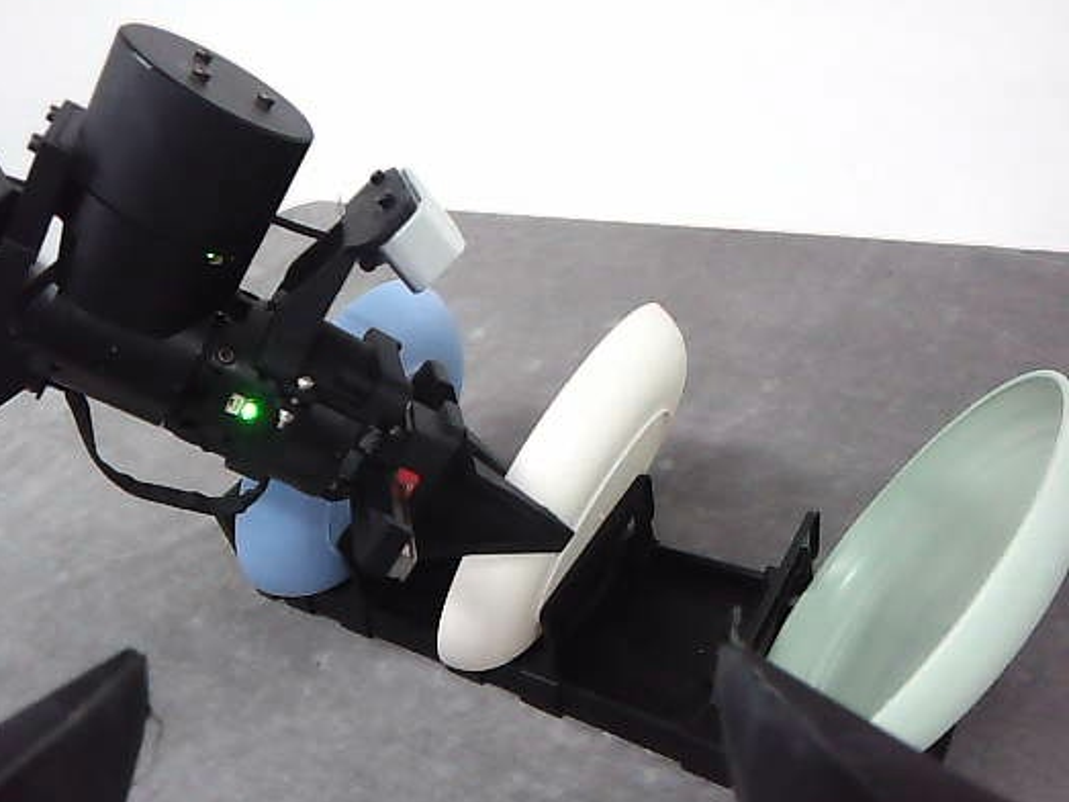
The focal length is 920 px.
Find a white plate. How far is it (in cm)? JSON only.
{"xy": [599, 436], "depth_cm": 36.9}
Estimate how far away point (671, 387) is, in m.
0.408
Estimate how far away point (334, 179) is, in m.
1.076
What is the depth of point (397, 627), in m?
0.524
